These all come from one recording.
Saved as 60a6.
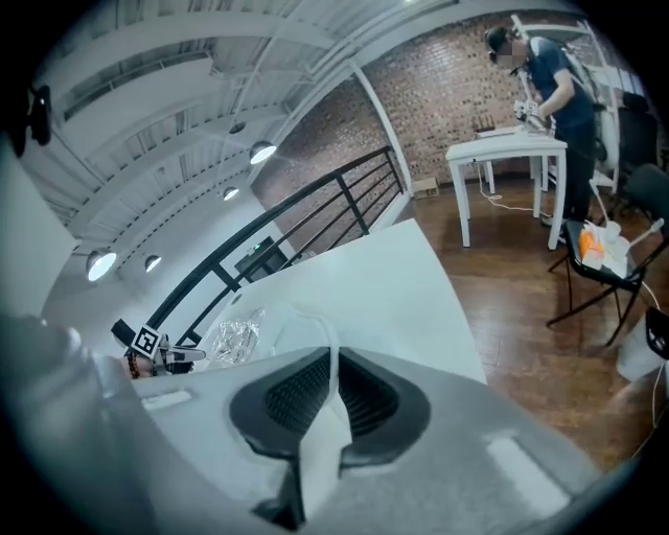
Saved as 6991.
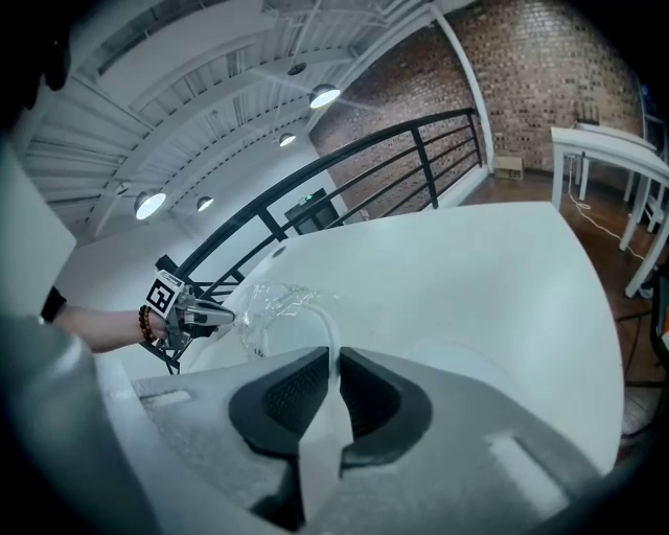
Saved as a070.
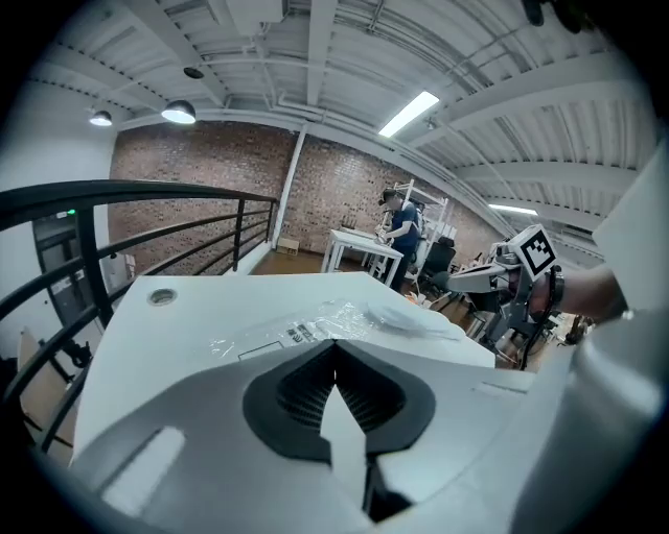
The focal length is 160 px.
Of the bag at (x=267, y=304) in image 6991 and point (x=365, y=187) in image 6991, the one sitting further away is point (x=365, y=187) in image 6991.
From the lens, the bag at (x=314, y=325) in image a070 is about 0.3 meters away.
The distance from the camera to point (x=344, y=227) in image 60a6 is 4.1 meters.
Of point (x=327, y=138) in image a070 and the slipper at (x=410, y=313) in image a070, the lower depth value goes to the slipper at (x=410, y=313) in image a070.
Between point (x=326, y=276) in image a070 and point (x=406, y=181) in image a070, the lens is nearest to point (x=326, y=276) in image a070.
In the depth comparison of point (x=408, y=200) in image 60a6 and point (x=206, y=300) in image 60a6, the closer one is point (x=408, y=200) in image 60a6.
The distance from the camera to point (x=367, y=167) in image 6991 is 3.8 meters.
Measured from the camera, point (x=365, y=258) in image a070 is 3.5 meters away.
